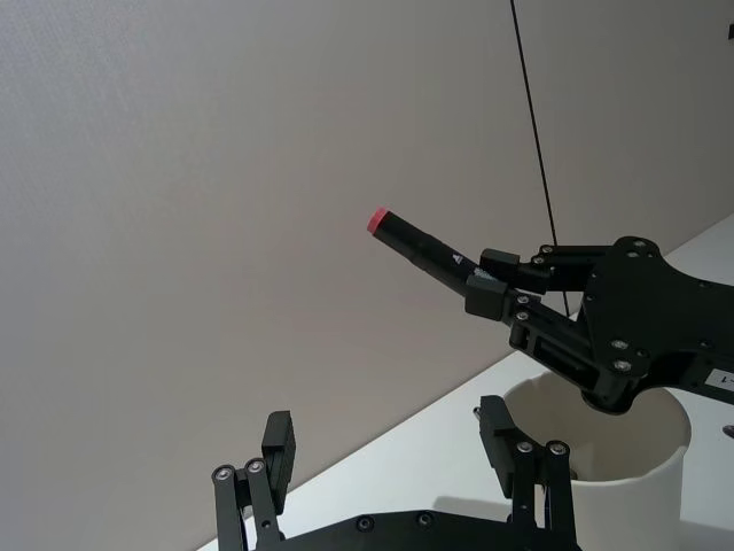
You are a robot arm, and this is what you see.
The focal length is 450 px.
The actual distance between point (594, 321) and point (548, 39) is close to 409 mm.
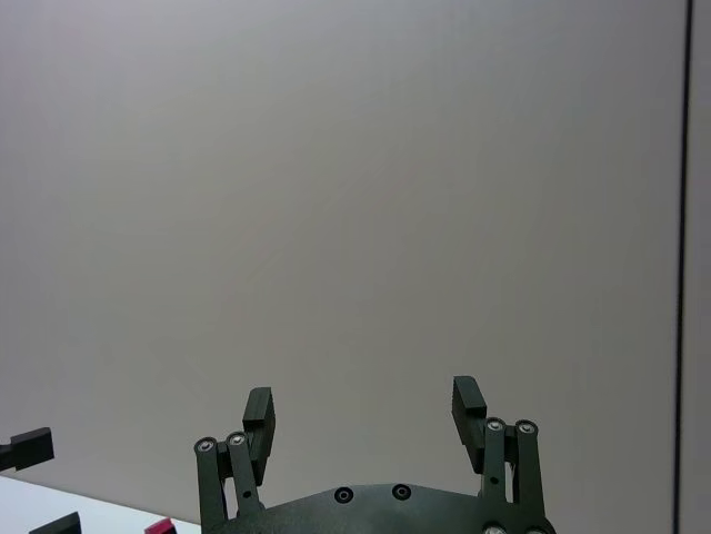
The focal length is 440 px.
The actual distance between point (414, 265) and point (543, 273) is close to 103 mm.
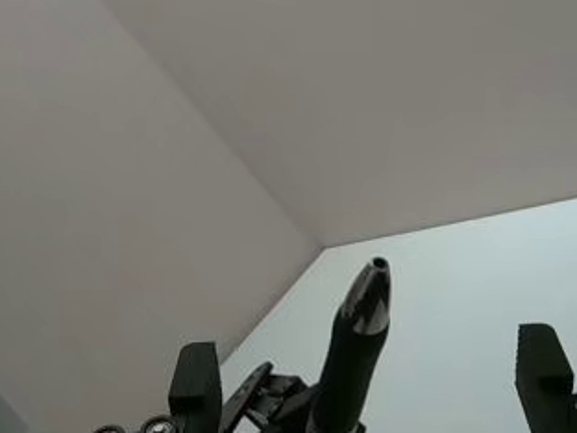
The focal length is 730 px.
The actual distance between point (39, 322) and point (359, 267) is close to 337 mm.
